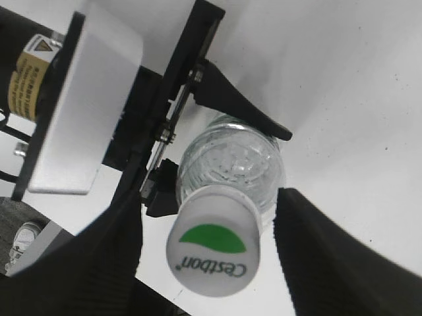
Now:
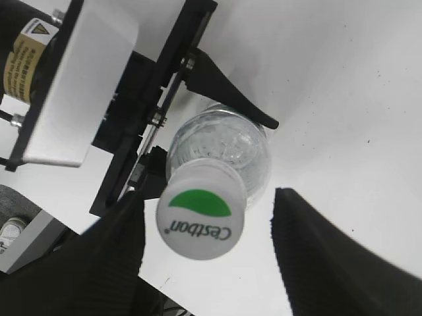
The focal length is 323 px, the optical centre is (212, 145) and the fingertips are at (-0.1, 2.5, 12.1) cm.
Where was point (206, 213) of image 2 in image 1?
[219, 249]
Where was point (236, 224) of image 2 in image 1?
[251, 260]
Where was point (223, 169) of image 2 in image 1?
[235, 197]
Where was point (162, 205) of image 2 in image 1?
[173, 240]
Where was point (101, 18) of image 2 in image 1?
[102, 42]
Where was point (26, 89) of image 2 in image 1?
[31, 108]
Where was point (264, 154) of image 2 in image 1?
[276, 166]
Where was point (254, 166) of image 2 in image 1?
[266, 177]
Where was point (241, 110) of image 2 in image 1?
[251, 121]
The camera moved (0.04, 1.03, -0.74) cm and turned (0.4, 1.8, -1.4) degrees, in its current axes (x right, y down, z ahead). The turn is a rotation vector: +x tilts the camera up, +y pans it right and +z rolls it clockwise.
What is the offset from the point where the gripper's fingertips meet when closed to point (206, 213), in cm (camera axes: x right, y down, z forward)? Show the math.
Same point in image 1: (219, 249)
Lens distortion: small
With the camera's turn undone = (219, 249) rotated by (-0.4, -1.8, 1.4) degrees = (206, 252)
Shift in y = 252 - 213 = 39 px
Pixels from centre = 252 - 145 = 107 px
Depth = (focal length · move down - pixels from centre · move ahead) / shift = (323 · 1.03 - 107 · (-0.74)) / 39 = (332.69 - (-79.18)) / 39 = 411.87 / 39 = 10.6 cm
Right of the camera = (x - centre x) · depth / focal length = (206 - 212) · 10.6 / 323 = -0.2 cm
Down from the camera = (y - centre y) · depth / focal length = (213 - 145) · 10.6 / 323 = 2.2 cm
From the fingertips = (right, down, depth) - fingertips = (-0.2, 2.2, 10.6) - (-0.1, 2.5, 12.1) = (-0.1, -0.3, -1.5) cm
Would the fingertips close on that exact spot? yes
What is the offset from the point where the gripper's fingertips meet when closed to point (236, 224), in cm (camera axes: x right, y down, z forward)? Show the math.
Same point in image 1: (251, 260)
Lens distortion: small
With the camera's turn undone = (251, 260) rotated by (-0.4, -1.8, 1.4) degrees = (238, 263)
Shift in y = 263 - 224 = 39 px
Pixels from centre = 263 - 145 = 118 px
Depth = (focal length · move down - pixels from centre · move ahead) / shift = (323 · 1.03 - 118 · (-0.74)) / 39 = (332.69 - (-87.32)) / 39 = 420.01 / 39 = 10.8 cm
Right of the camera = (x - centre x) · depth / focal length = (236 - 212) · 10.8 / 323 = 0.8 cm
Down from the camera = (y - centre y) · depth / focal length = (224 - 145) · 10.8 / 323 = 2.6 cm
From the fingertips = (right, down, depth) - fingertips = (0.8, 2.6, 10.8) - (-0.1, 2.5, 12.1) = (0.9, 0.1, -1.3) cm
Would the fingertips close on that exact spot? yes
